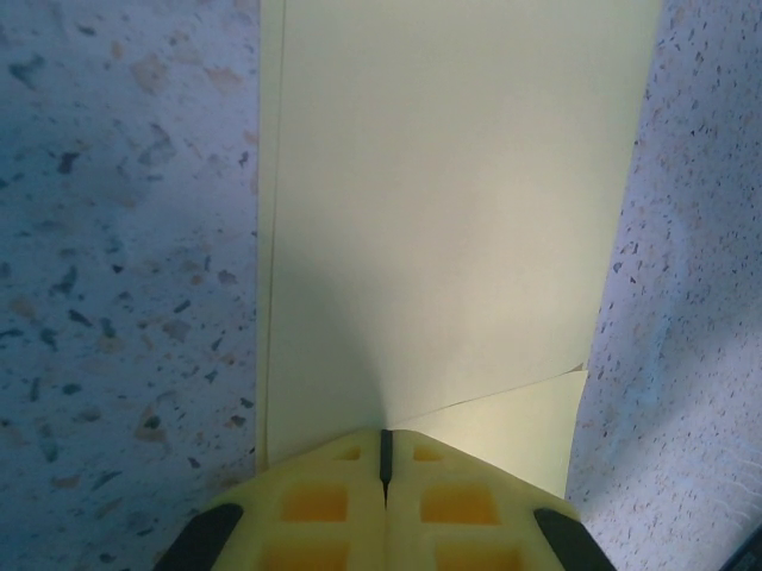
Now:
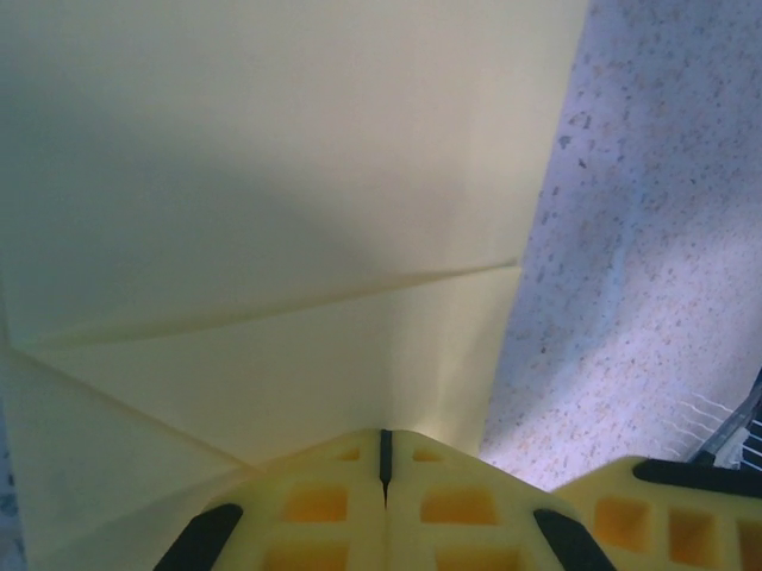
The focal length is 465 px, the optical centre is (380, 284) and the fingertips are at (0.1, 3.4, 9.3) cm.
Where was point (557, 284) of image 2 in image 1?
[615, 378]
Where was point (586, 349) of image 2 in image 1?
[643, 428]
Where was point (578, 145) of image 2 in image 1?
[628, 267]
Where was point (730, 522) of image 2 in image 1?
out of view
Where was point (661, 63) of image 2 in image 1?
[695, 189]
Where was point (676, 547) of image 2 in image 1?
out of view
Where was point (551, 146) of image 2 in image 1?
[606, 274]
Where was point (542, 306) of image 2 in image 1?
[603, 397]
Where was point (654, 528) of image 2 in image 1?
out of view
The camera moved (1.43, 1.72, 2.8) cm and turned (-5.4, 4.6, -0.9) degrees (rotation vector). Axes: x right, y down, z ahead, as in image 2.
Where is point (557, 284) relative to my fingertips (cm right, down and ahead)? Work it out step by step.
Same point in image 1: (615, 378)
Lens distortion: small
Corrected for the turn = (615, 378) rotated by (5.4, -4.6, 0.9) degrees = (566, 334)
Shift in y = 334 − 284 = 50 px
Pixels from centre = 334 − 284 = 50 px
Depth = (focal length × move down − pixels from centre × move ahead) ÷ shift = (465 × 1.72 − 50 × 2.8) ÷ 50 = (799.8 − 140) ÷ 50 = 659.8 ÷ 50 = 13.2 cm
Right of the camera = (x − centre x) × depth ÷ focal length = (557 − 380) × 13.2 ÷ 465 = 5.0 cm
Down from the camera = (y − centre y) × depth ÷ focal length = (284 − 284) × 13.2 ÷ 465 = 0.0 cm
From the fingertips = (right, down, depth) − fingertips = (5.0, 0.0, 13.2) − (0.1, 3.4, 9.3) = (4.9, -3.4, 3.9) cm
Between the fingers? no
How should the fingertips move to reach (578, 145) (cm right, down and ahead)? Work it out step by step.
Same point in image 1: (628, 267)
Lens distortion: small
Corrected for the turn = (628, 267) rotated by (5.4, -4.6, 0.9) degrees = (584, 228)
Shift in y = 228 − 145 = 83 px
Pixels from centre = 228 − 284 = -56 px
Depth = (focal length × move down − pixels from centre × move ahead) ÷ shift = (465 × 1.72 − (-56) × 2.8) ÷ 83 = (799.8 − (-156.8)) ÷ 83 = 956.6 ÷ 83 = 11.5 cm
Right of the camera = (x − centre x) × depth ÷ focal length = (578 − 380) × 11.5 ÷ 465 = 4.9 cm
Down from the camera = (y − centre y) × depth ÷ focal length = (145 − 284) × 11.5 ÷ 465 = -3.4 cm
From the fingertips = (right, down, depth) − fingertips = (4.9, -3.4, 11.5) − (0.1, 3.4, 9.3) = (4.8, -6.8, 2.2) cm
Between the fingers? no
